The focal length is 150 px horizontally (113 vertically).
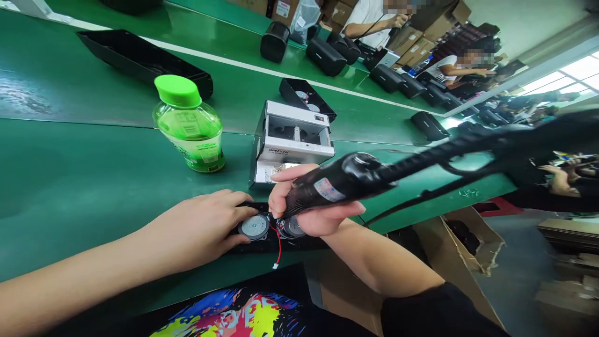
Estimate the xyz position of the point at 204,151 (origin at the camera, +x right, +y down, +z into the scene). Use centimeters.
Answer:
(-13.0, -3.7, 20.9)

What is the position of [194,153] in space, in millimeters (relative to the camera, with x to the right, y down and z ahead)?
(-142, -33, 206)

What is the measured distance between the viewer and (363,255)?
8.06 inches

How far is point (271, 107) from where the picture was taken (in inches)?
9.67

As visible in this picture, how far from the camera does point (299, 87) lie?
48.9cm

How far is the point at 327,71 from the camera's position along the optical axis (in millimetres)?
703

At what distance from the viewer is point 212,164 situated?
267 mm

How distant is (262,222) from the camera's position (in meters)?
0.247

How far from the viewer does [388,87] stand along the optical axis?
49.50 inches

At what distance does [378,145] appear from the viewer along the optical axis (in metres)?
0.909

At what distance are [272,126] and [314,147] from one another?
0.103 meters

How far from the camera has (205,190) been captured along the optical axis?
0.923ft

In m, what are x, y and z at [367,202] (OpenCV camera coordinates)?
(0.231, 0.133, 0.460)
